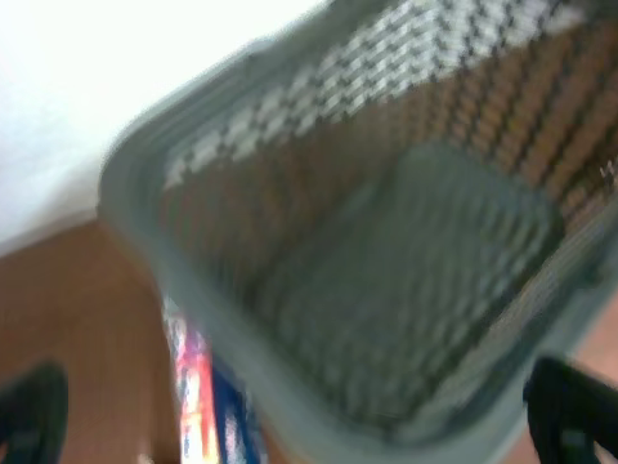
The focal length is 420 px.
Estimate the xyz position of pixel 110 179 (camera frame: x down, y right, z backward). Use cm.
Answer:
(-3.5, -13.2, -27.9)

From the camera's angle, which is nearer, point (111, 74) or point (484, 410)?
point (484, 410)

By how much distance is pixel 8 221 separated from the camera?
1.996 ft

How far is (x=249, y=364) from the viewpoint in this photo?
20.7cm

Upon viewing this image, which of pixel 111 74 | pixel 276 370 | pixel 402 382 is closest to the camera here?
pixel 276 370

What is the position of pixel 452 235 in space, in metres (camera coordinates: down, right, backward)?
(0.004, 0.174, -0.502)

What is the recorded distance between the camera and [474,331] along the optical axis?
1.447 ft

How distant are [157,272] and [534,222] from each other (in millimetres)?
446

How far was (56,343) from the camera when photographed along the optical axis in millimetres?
527

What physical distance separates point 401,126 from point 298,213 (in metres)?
0.19

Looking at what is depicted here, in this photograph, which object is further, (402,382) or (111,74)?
(111,74)

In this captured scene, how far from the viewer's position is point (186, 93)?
12.31 inches

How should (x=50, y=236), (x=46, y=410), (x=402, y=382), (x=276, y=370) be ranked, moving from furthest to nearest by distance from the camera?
(x=50, y=236)
(x=402, y=382)
(x=276, y=370)
(x=46, y=410)

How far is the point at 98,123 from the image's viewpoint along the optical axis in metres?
0.54

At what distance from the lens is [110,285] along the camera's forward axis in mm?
562

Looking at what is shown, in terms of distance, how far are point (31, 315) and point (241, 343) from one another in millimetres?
479

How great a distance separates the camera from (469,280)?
471mm

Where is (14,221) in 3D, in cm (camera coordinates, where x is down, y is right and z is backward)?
(-1.6, -42.9, -61.3)

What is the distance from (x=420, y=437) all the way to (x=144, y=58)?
49.0 centimetres

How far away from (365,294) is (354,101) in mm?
213

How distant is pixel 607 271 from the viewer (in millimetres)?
208

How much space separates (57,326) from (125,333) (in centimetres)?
9.7

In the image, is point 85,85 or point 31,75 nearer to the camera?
point 31,75
